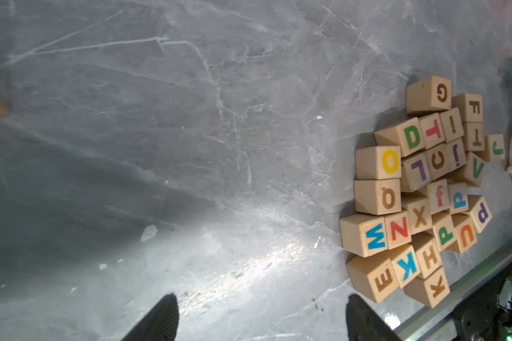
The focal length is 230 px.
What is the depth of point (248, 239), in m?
0.20
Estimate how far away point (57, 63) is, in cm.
15.3
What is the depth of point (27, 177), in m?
0.15
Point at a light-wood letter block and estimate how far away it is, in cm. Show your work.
Pixel: (428, 93)
Edges: (427, 78), (429, 111)
Span in pixels = √((429 − 427)² + (111 − 78)²) = 33 px
True span ≈ 3.2 cm
Depth = focal length × true span ÷ span in pixels = 230 × 3.2 ÷ 33 = 22.3 cm
